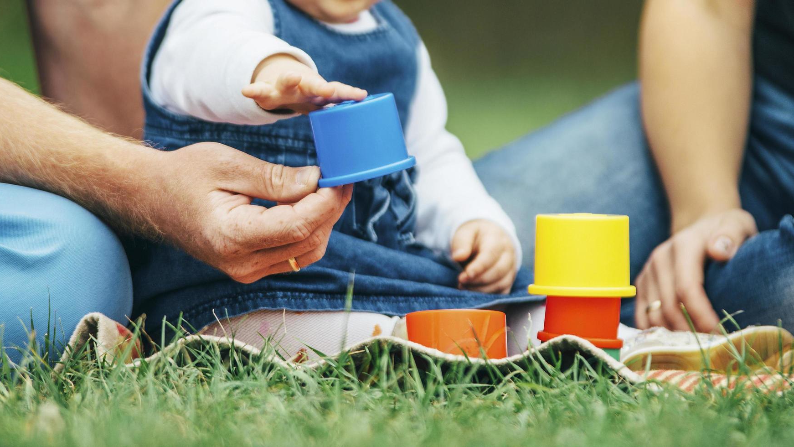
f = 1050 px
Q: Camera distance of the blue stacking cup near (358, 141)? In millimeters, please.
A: 825 mm or so.
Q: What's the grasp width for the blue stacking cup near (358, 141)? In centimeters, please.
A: I'd say 7.0 cm.
